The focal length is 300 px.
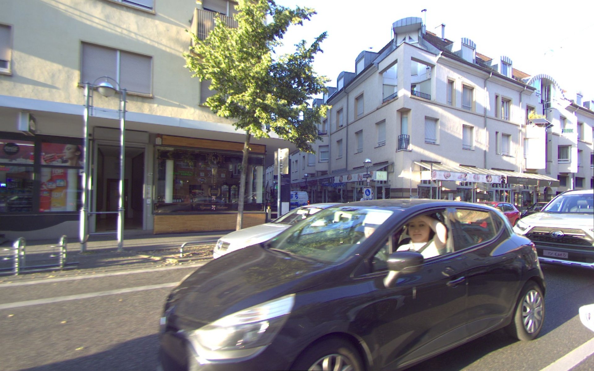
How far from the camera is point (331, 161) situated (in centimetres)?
2931

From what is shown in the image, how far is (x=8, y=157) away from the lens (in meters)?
9.35

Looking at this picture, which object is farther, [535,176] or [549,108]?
[549,108]

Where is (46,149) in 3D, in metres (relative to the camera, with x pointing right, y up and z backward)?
(-8.16, 1.19, -9.83)

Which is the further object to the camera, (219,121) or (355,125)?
(355,125)

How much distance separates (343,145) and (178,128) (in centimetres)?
1771

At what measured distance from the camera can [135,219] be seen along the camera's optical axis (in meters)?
14.3

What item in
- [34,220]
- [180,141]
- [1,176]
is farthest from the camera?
[1,176]

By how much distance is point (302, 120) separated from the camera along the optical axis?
9.23 metres

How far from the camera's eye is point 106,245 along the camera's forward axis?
28.9 ft

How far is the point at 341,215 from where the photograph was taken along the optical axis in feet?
11.0

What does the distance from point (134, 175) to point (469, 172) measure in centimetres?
1940

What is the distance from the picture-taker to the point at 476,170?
2003 centimetres

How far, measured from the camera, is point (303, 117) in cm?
890

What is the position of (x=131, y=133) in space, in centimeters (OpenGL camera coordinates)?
(-592, 185, -1075)

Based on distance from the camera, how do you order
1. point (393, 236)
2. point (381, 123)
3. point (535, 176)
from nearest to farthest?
point (393, 236) < point (381, 123) < point (535, 176)

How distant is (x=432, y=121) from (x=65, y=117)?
765 inches

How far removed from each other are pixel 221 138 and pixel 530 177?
78.5 feet

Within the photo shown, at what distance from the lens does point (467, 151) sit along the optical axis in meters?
21.7

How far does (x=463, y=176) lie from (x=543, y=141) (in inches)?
647

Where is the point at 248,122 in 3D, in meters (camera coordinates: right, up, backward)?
(-1.48, 1.84, -8.98)

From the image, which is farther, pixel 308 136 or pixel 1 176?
pixel 1 176

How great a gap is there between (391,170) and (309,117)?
38.0 feet
